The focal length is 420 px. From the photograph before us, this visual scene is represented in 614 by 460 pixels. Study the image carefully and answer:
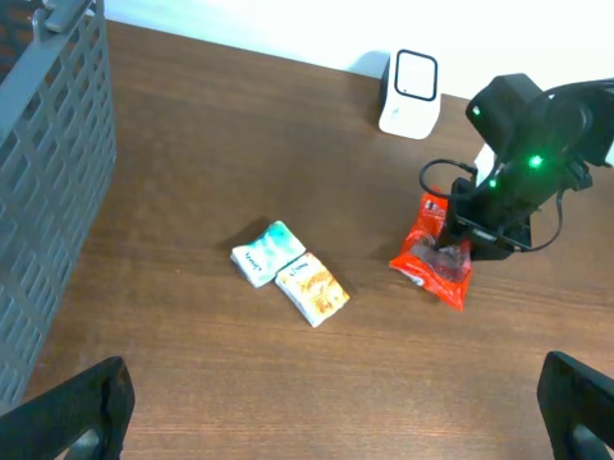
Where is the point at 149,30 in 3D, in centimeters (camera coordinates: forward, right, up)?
(69.3, -25.5, 32.6)

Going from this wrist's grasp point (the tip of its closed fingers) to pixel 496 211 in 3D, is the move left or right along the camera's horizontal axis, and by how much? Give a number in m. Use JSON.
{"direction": "right", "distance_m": 0.199}

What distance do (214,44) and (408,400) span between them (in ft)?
2.046

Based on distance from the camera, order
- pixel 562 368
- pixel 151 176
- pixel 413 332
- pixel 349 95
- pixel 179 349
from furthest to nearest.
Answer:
pixel 349 95
pixel 151 176
pixel 413 332
pixel 179 349
pixel 562 368

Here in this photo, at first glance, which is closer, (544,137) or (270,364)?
(544,137)

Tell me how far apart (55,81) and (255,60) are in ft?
1.494

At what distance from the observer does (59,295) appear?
17.12 inches

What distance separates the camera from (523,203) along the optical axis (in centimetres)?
40.7

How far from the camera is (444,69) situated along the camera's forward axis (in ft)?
2.399

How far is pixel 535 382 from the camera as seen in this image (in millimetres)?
505

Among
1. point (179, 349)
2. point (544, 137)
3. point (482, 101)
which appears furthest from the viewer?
point (179, 349)

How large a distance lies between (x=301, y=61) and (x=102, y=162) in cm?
40.5

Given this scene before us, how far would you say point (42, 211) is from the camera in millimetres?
337

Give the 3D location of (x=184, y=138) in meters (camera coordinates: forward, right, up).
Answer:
(0.595, -0.169, 0.128)

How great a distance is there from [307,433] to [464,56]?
647mm

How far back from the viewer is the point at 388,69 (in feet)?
2.174

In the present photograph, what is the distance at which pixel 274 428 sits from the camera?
1.404ft

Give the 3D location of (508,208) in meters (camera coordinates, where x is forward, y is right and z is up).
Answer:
(0.423, 0.213, 0.022)

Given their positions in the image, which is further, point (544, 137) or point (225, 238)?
point (225, 238)

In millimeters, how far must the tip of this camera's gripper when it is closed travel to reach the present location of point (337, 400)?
391

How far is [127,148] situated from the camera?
568 mm

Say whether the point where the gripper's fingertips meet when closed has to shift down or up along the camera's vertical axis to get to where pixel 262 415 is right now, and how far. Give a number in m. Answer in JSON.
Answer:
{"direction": "down", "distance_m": 0.159}

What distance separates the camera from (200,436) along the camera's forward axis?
0.414m

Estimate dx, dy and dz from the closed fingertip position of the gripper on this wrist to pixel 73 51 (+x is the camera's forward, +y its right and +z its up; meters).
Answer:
(0.223, -0.178, 0.166)

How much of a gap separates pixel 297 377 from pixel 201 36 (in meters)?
0.571

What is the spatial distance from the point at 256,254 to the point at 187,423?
187 millimetres

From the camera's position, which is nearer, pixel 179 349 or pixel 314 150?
pixel 179 349
